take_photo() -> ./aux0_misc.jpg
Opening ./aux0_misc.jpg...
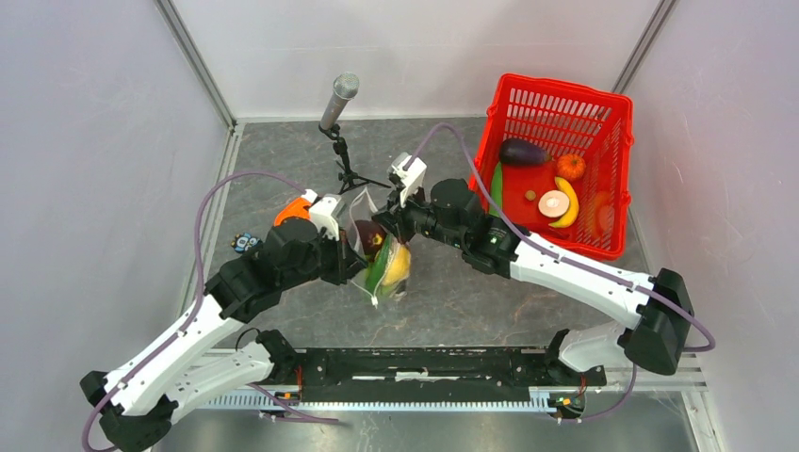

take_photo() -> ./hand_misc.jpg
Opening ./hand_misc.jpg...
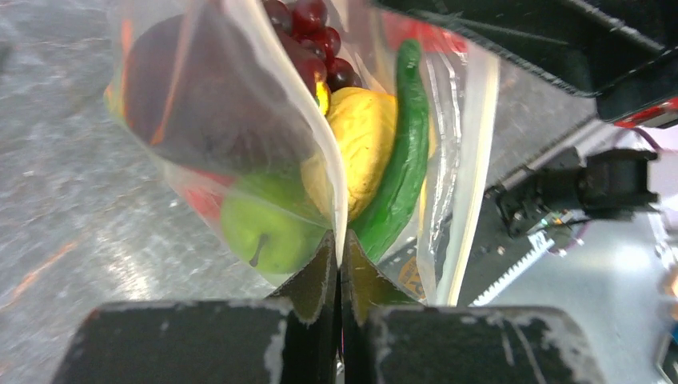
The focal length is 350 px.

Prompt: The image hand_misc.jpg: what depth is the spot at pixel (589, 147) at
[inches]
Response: About 23.0 inches.

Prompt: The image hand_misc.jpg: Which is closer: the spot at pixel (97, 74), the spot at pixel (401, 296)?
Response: The spot at pixel (401, 296).

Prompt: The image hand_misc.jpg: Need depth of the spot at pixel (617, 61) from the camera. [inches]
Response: About 3.9 inches.

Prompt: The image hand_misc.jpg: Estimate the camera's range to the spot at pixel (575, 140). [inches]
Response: About 22.4 inches.

